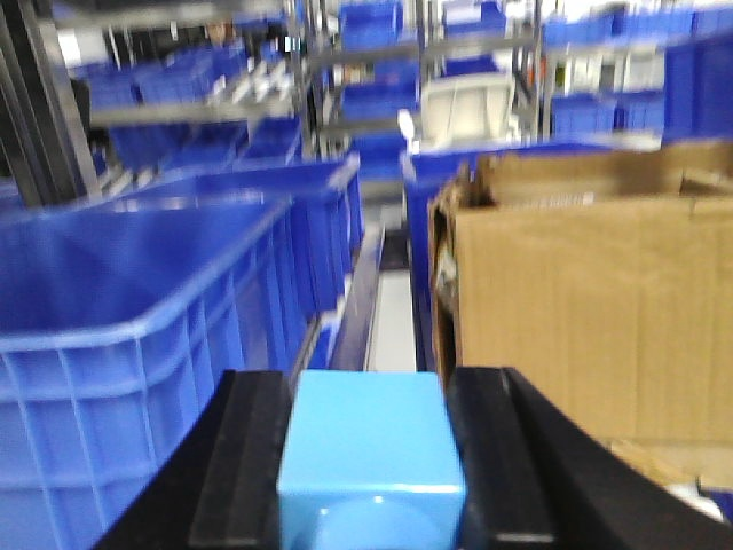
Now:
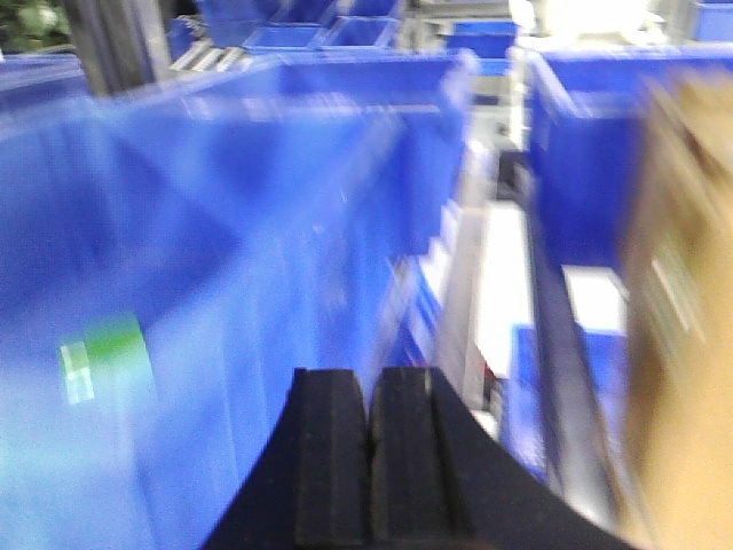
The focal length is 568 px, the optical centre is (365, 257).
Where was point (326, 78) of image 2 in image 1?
[237, 182]
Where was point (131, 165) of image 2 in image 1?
[72, 256]
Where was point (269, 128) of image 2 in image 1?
[187, 214]
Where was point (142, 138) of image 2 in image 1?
[83, 232]
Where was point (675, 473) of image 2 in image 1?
hidden
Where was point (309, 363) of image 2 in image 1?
[231, 358]
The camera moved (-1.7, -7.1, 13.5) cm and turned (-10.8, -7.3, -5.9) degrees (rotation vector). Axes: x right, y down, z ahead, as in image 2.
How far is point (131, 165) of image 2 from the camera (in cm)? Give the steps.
Same point in image 1: (72, 256)
Lens distortion: small
Without the rotation = (72, 256) rotated by (10.8, 7.3, 5.9) degrees = (160, 125)
Disparity in y = 125 − 165 = -40 px
Pixels from centre = 125 − 257 = -132 px
Depth = (focal length × move down − pixels from centre × move ahead) / disparity = (568 × (-7.1) − (-132) × 13.5) / (-40) = (-4032.8 − (-1782)) / (-40) = -2250.8 / (-40) = 56.3 cm
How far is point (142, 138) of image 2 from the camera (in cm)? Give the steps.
Same point in image 1: (83, 232)
Lens distortion: small
Without the rotation = (83, 232) rotated by (10.8, 7.3, 5.9) degrees = (171, 102)
Disparity in y = 102 − 138 = -36 px
Pixels from centre = 102 − 257 = -155 px
Depth = (focal length × move down − pixels from centre × move ahead) / disparity = (568 × (-7.1) − (-155) × 13.5) / (-36) = (-4032.8 − (-2092.5)) / (-36) = -1940.3 / (-36) = 53.9 cm
